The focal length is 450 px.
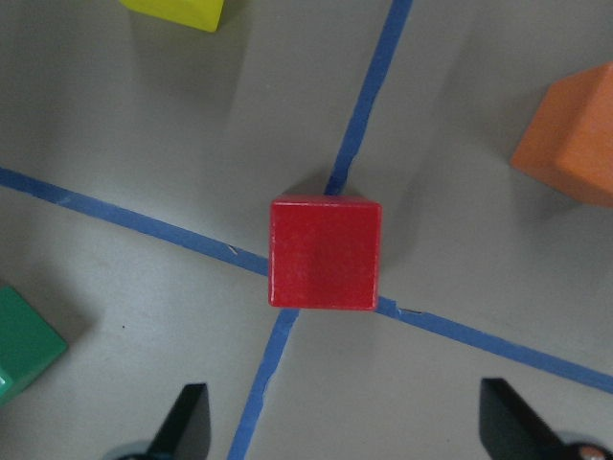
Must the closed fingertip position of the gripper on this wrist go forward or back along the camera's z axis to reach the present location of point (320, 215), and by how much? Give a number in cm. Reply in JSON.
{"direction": "forward", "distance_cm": 3.6}

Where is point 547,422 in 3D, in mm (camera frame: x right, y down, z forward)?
(139, 112, 258)

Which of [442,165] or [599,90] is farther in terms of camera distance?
[442,165]

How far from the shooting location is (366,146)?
240mm

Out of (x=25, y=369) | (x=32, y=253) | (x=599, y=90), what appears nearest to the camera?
(x=599, y=90)

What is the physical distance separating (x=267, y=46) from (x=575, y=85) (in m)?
0.150

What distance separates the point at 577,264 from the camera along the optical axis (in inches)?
9.67

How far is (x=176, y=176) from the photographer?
0.244 m

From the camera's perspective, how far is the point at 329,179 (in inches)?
9.56

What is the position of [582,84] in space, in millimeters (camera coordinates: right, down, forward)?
(122, -65, 198)

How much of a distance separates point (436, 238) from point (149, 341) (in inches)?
6.81

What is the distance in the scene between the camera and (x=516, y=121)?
0.236 m

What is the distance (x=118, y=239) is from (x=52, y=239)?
38 millimetres

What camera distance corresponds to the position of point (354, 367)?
257mm

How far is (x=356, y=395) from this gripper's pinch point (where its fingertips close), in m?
0.107

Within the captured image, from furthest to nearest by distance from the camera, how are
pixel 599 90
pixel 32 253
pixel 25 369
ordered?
1. pixel 32 253
2. pixel 25 369
3. pixel 599 90

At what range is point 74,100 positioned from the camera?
240mm

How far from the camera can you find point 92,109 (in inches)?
9.46

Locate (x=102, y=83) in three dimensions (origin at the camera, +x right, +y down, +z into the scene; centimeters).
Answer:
(-11.1, -7.8, 23.8)

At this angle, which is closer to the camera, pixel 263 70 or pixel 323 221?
pixel 323 221

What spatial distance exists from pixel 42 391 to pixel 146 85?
188mm

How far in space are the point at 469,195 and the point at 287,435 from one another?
174 mm

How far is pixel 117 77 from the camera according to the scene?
0.780 feet

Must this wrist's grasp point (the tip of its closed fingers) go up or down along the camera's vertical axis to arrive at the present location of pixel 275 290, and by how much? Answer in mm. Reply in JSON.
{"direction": "up", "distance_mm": 30}

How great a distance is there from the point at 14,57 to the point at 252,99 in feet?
0.426

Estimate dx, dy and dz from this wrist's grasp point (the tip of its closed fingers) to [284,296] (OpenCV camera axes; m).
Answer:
(-0.022, -0.028, 0.041)
